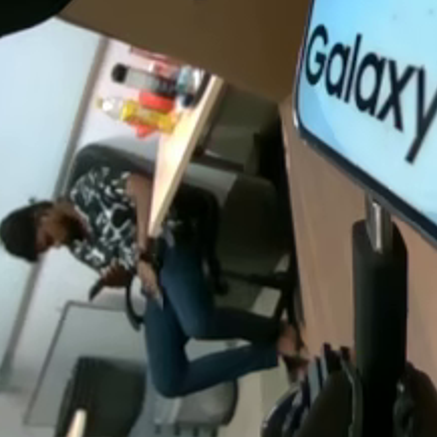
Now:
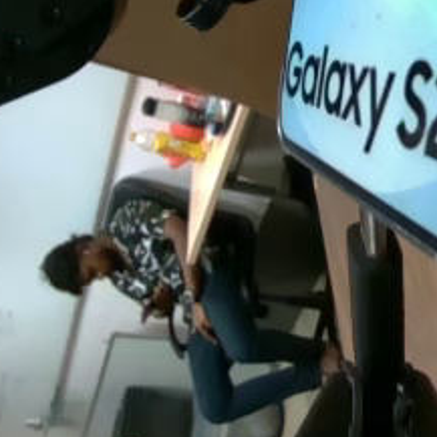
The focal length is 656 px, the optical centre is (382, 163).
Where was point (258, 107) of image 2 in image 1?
[238, 83]
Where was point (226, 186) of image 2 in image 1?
[193, 159]
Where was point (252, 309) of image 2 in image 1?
[212, 285]
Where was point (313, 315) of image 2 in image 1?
[273, 294]
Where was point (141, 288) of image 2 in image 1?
[100, 258]
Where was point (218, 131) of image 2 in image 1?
[188, 103]
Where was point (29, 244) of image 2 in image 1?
out of view
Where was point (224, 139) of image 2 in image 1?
[194, 112]
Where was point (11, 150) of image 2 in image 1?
out of view
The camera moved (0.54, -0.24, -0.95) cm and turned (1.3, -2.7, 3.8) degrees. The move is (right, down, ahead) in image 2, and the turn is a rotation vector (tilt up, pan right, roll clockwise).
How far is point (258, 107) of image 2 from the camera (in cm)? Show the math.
In image 1: (238, 83)
Lens distortion: small
With the camera's turn undone = (238, 83) rotated by (-1.3, 2.7, -3.8) degrees = (266, 107)
Parallax in x = 266 - 258 = 8 px, too small to triangulate
Estimated depth ≈ 74.3 cm
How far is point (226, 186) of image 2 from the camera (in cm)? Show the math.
In image 1: (193, 159)
Lens distortion: small
With the camera's turn undone = (193, 159) rotated by (-1.3, 2.7, -3.8) degrees = (227, 185)
Parallax in x = 227 - 226 = 1 px, too small to triangulate
Estimated depth ≈ 223.3 cm
